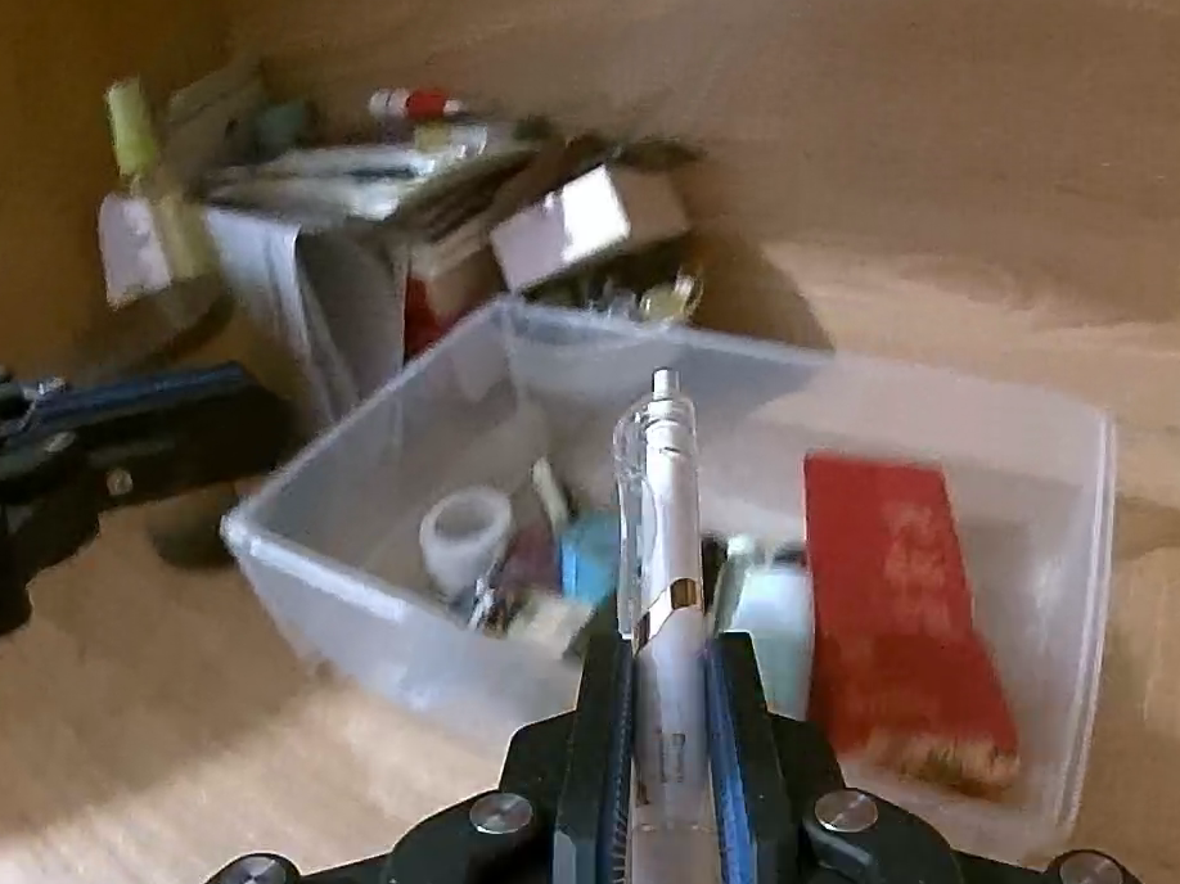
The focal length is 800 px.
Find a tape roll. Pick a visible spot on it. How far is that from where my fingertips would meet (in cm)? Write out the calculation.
Where the fingertips would meet: at (664, 684), depth ≈ 12.9 cm
Tape roll: at (462, 535), depth ≈ 30.6 cm
Ahead = object depth - fingertip depth = 30.6 - 12.9 = 17.7 cm
Right of the fingertips ≈ -7.8 cm
Down from the fingertips ≈ -0.9 cm
Total distance = √(ahead² + right² + down²) = √(17.7² + (-7.8)² + (-0.9)²) = 19.4 cm
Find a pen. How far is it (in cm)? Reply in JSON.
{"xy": [654, 442], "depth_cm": 14.9}
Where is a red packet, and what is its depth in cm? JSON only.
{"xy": [904, 691], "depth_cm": 20.2}
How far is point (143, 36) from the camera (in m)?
0.396
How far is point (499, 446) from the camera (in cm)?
35.3
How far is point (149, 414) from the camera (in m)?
0.123
